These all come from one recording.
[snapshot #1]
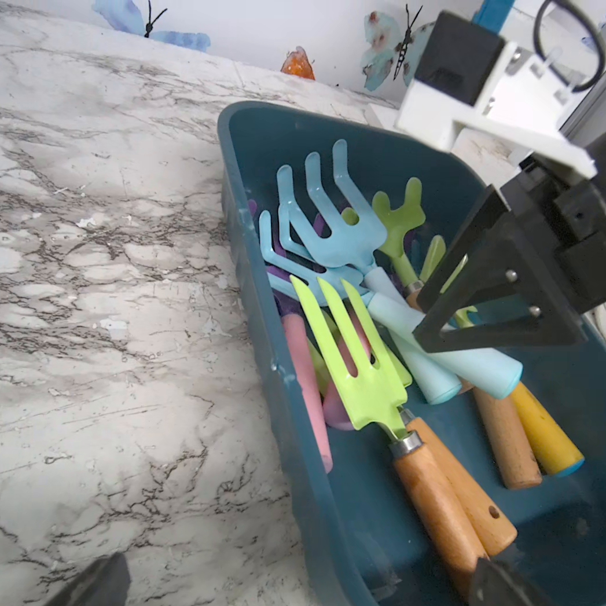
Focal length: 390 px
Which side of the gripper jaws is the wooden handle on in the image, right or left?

right

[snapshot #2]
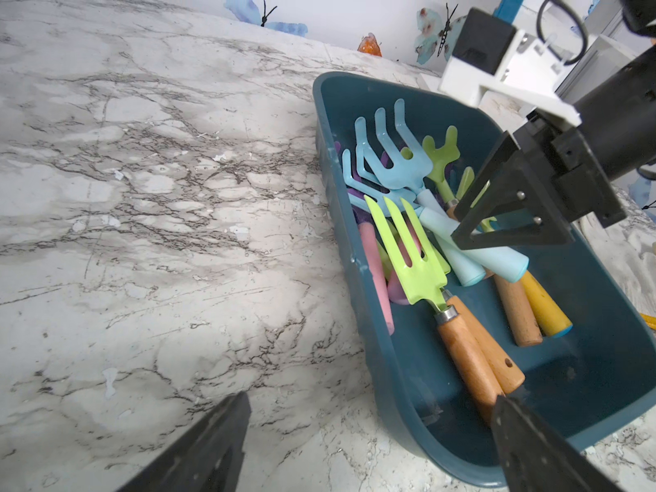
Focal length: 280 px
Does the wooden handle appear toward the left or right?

right

